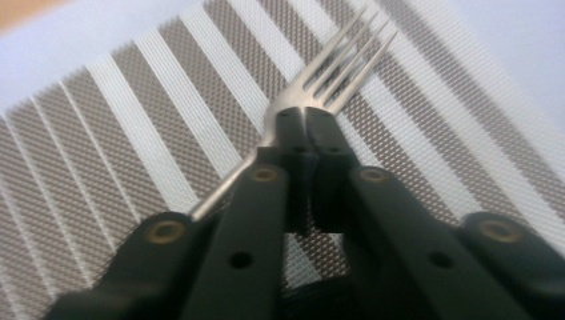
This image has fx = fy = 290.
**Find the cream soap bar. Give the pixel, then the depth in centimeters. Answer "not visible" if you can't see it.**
not visible

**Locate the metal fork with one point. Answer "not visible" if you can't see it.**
column 336, row 70

